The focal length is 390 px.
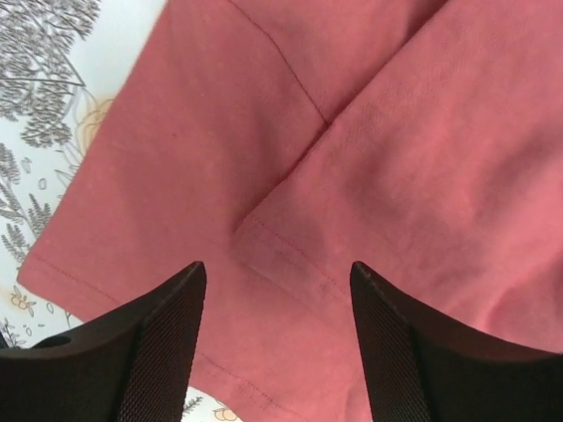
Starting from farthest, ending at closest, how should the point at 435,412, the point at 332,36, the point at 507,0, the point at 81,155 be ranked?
the point at 81,155 > the point at 332,36 > the point at 507,0 > the point at 435,412

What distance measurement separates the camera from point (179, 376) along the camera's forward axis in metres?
0.109

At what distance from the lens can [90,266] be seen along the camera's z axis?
193 millimetres

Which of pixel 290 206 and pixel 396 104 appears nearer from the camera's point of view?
pixel 396 104

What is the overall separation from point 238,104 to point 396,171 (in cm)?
7.0

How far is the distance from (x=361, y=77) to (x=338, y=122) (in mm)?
19

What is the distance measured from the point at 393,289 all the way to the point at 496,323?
85 mm

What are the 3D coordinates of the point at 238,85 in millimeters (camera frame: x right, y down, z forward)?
(-17, -50, 157)

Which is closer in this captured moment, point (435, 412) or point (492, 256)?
point (435, 412)

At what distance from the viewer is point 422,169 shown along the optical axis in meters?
0.160

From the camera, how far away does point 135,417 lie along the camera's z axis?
7.7cm

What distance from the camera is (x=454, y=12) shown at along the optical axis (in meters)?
0.131

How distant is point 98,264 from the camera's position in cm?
19.2

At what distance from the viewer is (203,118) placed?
16.3 centimetres

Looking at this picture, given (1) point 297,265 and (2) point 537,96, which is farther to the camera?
(1) point 297,265

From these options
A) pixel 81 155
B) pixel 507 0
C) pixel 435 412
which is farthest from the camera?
pixel 81 155

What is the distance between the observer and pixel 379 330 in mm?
104

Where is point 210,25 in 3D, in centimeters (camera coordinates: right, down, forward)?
(-2.7, -7.0, 14.8)

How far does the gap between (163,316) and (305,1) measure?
0.119 meters

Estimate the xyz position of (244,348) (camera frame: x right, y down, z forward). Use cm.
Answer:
(-1.9, 7.3, 20.4)

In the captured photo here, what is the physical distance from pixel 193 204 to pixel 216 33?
0.236 feet

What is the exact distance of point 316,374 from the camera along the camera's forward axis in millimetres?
207

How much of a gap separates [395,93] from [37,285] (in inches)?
7.70
